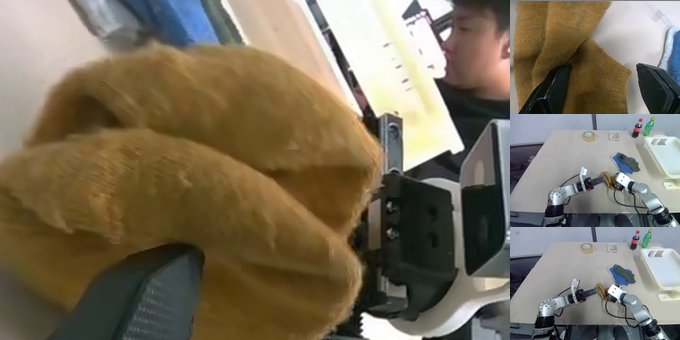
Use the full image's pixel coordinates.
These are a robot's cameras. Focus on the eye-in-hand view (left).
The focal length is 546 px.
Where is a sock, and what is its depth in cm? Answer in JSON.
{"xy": [185, 174], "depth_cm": 9.9}
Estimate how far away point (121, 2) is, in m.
0.238
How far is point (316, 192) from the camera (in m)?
0.127
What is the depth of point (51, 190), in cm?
10.0
